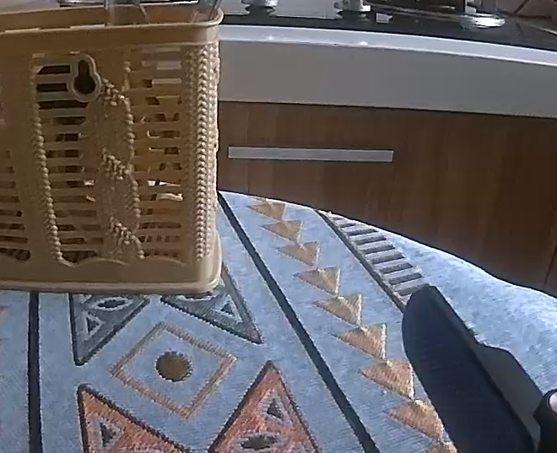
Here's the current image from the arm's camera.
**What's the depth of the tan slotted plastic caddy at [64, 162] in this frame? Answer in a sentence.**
From the lens, the tan slotted plastic caddy at [64, 162] is about 232 mm away.

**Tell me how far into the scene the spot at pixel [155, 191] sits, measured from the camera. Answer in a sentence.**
The distance between the lens and the spot at pixel [155, 191] is 248 mm.

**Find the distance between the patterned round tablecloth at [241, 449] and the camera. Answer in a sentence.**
Looking through the camera, the patterned round tablecloth at [241, 449] is about 198 mm away.

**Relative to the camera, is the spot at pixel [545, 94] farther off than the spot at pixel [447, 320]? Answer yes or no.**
Yes

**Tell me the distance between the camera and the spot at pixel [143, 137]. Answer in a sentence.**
The scene depth at the spot at pixel [143, 137] is 232 mm.

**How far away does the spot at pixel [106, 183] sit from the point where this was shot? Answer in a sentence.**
The depth of the spot at pixel [106, 183] is 241 mm.

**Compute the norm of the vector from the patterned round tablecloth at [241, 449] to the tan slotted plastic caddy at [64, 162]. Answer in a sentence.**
Measured in 3D, the distance from the patterned round tablecloth at [241, 449] to the tan slotted plastic caddy at [64, 162] is 154 mm.

